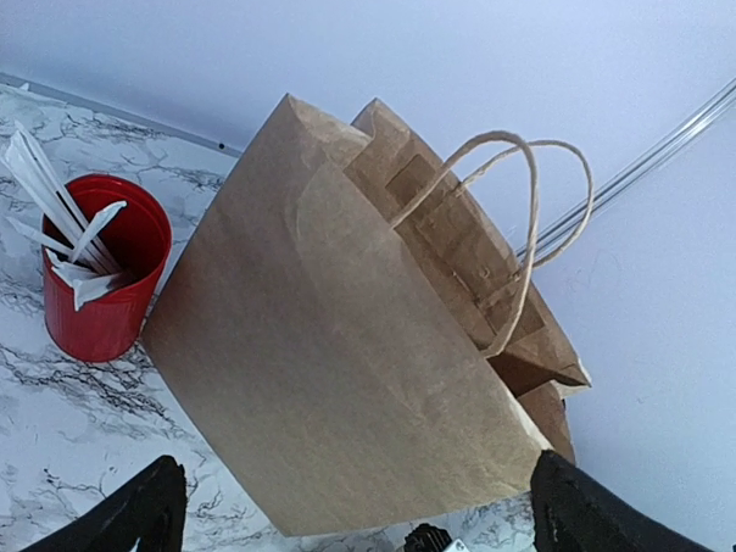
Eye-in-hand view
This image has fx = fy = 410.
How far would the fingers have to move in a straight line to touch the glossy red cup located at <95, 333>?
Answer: Distance is 11.6 in.
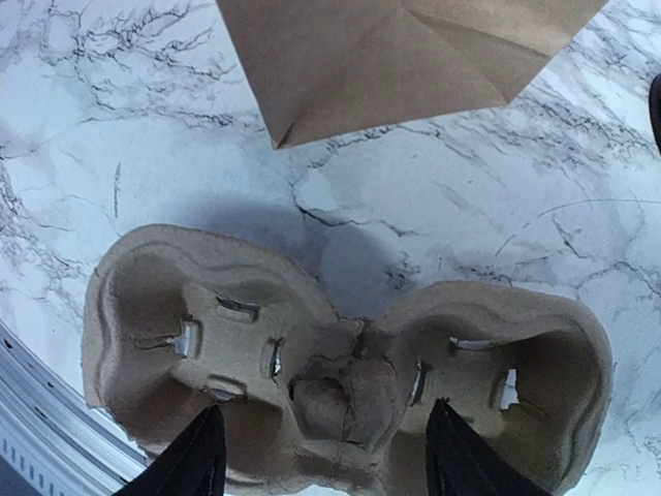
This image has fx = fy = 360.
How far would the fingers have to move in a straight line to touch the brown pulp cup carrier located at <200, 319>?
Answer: Distance is 3.5 in.
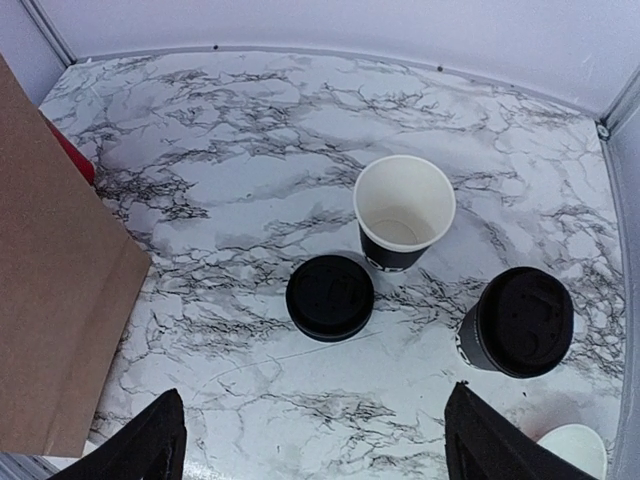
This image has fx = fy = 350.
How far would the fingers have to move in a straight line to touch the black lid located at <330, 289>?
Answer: Distance is 9.5 in.
